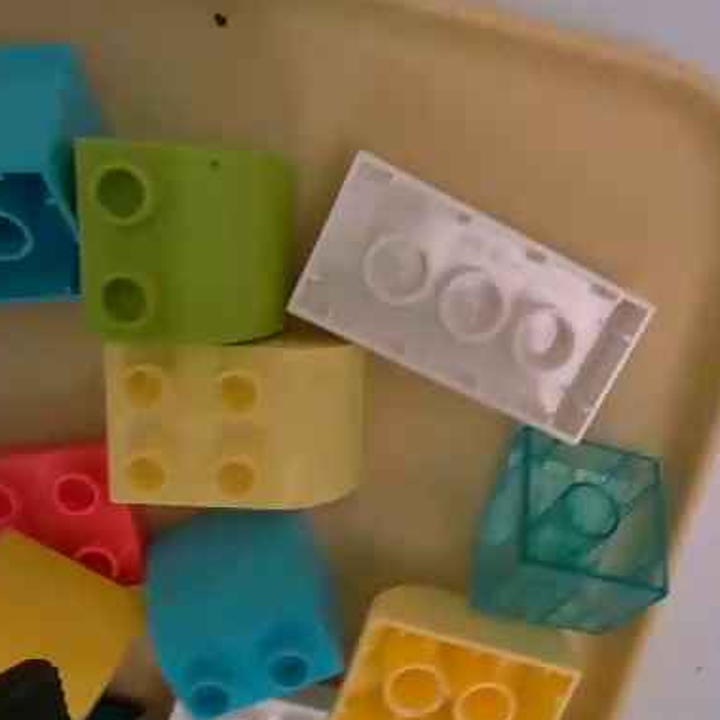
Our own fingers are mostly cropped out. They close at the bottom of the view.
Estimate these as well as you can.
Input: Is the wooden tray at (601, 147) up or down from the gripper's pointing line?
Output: up
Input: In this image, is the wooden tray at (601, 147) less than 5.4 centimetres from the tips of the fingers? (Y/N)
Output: N
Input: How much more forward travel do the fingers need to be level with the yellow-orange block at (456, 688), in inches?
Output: 1.9 inches
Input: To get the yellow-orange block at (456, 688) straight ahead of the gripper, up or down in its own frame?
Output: down
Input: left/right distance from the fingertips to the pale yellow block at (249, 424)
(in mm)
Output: left by 32 millimetres
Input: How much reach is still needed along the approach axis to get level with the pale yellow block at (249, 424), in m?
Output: 0.054 metres
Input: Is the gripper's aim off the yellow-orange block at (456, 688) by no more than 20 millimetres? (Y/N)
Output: N
